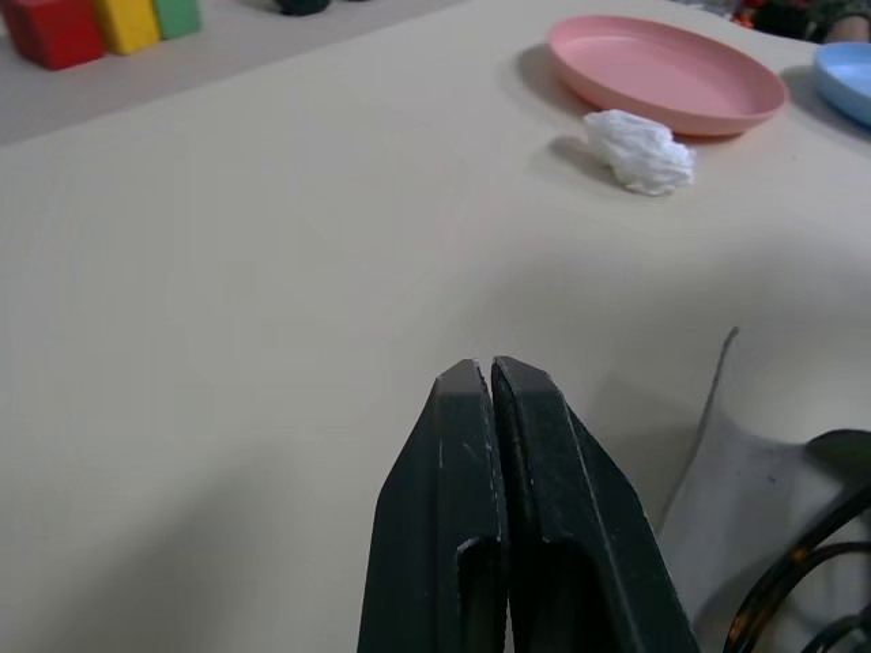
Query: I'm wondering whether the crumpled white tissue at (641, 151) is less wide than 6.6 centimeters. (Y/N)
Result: Y
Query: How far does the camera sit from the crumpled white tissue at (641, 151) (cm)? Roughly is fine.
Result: 31 centimeters or so.
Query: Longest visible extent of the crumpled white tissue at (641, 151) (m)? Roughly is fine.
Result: About 0.07 meters.
